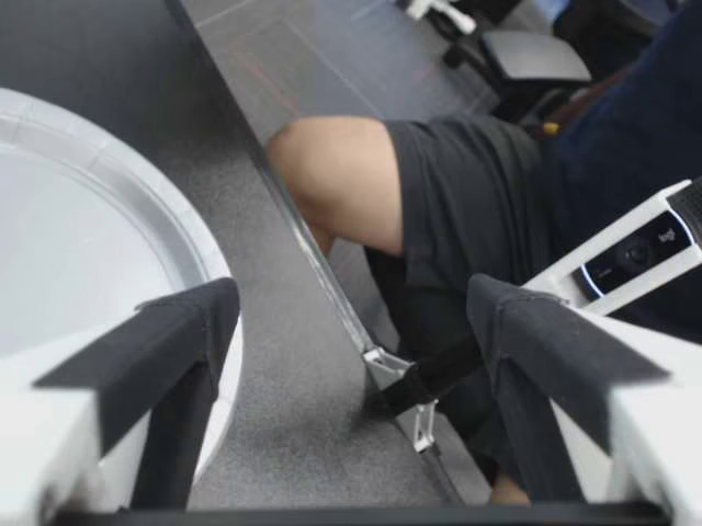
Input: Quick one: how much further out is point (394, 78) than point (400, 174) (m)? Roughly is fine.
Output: roughly 1.06 meters
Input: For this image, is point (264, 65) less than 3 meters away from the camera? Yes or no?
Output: yes
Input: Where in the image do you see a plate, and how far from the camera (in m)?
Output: (98, 241), 0.38 meters
